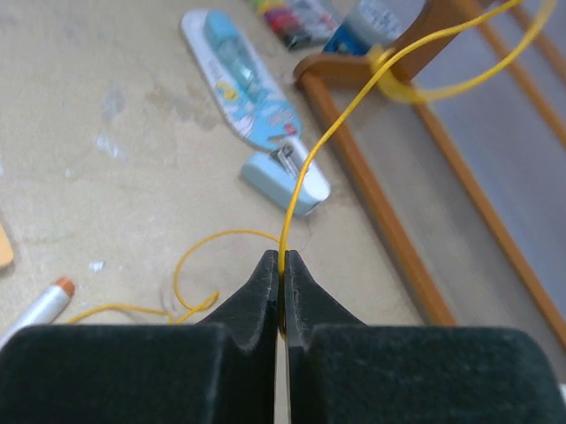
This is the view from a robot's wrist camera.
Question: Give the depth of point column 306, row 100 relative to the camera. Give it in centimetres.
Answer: approx. 39.7 cm

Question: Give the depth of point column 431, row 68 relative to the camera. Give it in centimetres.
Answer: approx. 50.2 cm

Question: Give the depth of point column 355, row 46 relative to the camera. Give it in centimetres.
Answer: approx. 42.7 cm

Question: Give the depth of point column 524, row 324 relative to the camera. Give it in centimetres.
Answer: approx. 40.5 cm

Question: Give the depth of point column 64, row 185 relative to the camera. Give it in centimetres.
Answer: approx. 23.7 cm

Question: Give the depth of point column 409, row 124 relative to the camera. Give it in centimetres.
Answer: approx. 47.9 cm

